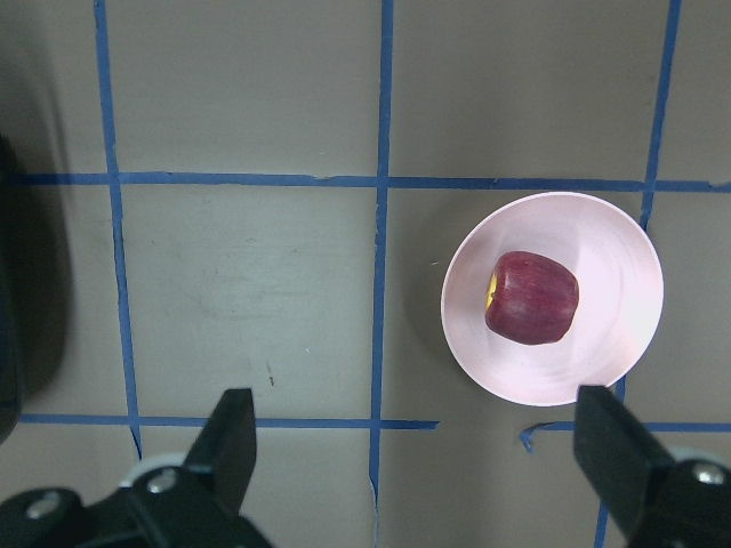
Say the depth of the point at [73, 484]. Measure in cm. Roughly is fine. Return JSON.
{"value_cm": 55}
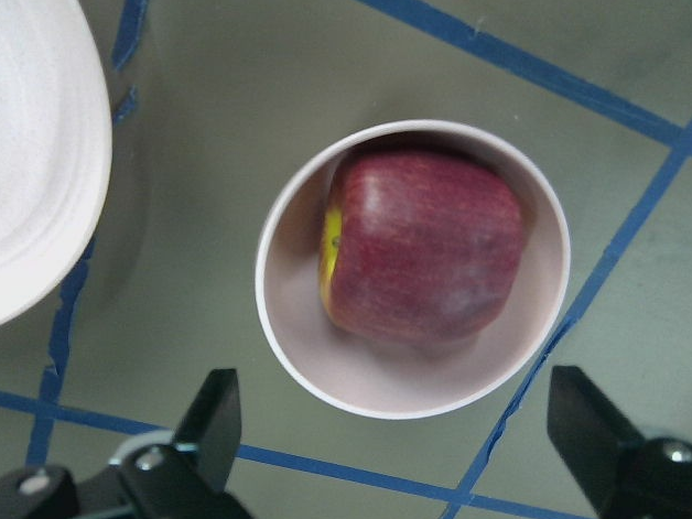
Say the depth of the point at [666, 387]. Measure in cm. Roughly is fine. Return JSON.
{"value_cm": 30}
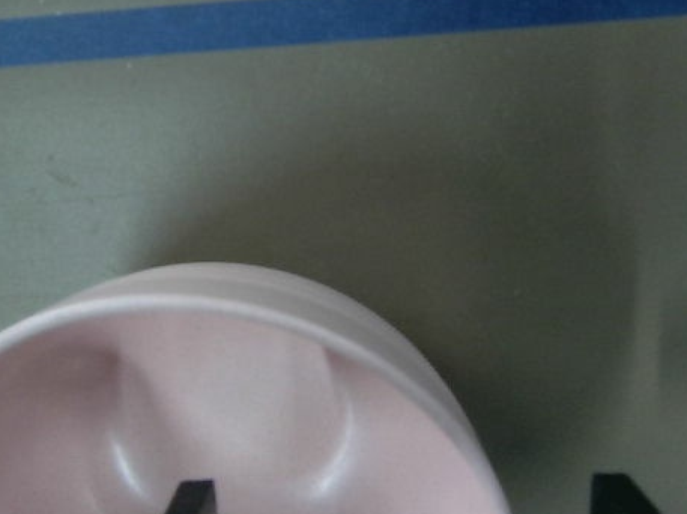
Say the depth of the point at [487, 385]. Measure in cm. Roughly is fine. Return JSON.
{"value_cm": 18}
